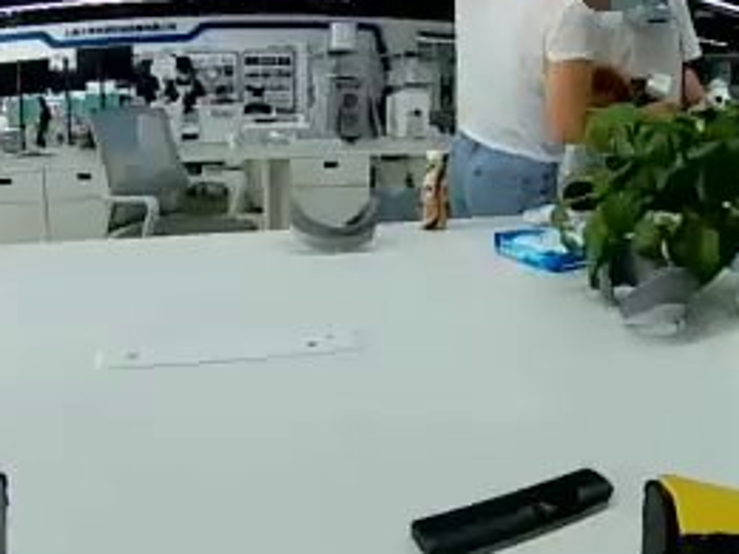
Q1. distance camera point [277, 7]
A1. About 529.3 centimetres

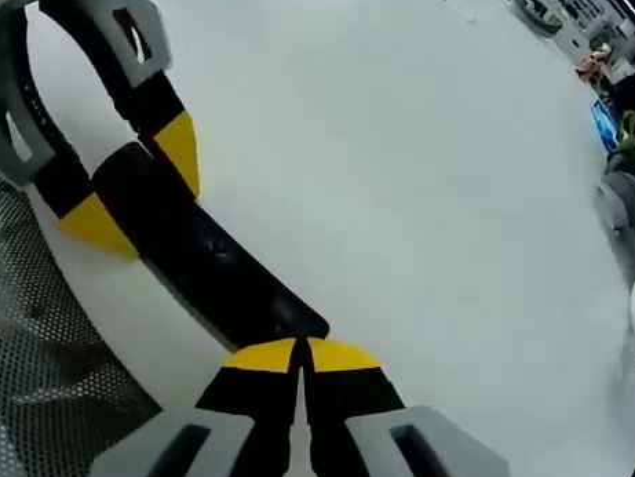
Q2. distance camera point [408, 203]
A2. About 18.2 centimetres

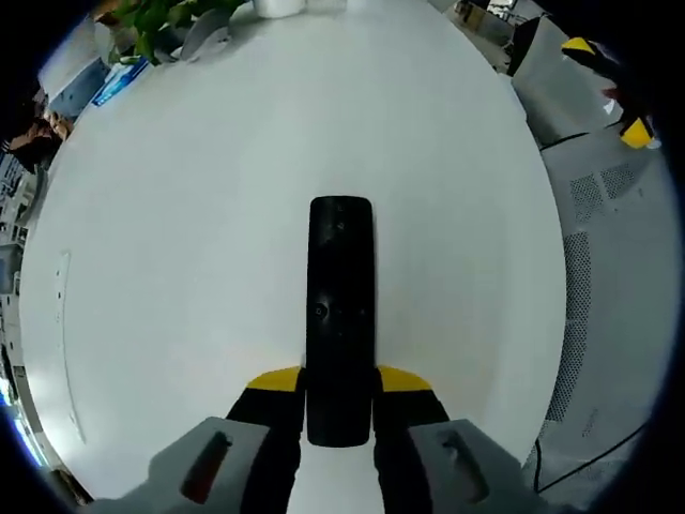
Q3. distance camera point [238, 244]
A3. About 13.5 centimetres

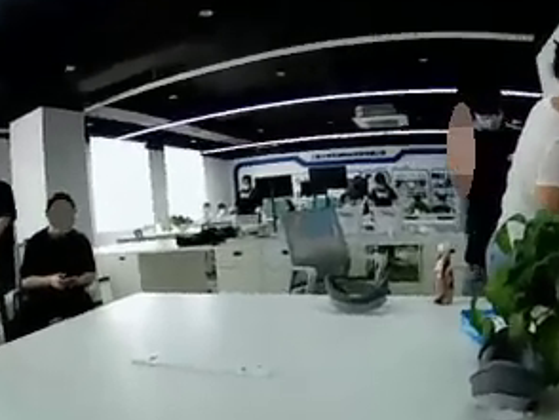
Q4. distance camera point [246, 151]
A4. About 626.8 centimetres

